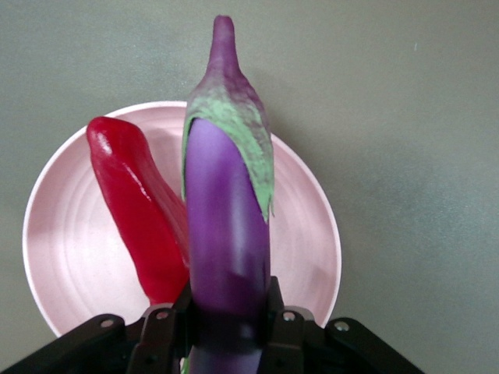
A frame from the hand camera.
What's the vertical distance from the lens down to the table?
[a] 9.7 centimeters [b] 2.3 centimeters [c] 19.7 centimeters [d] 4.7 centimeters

[c]

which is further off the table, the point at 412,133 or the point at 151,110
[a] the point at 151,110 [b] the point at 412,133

[a]

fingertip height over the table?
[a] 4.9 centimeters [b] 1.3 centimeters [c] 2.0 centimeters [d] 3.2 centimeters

[a]

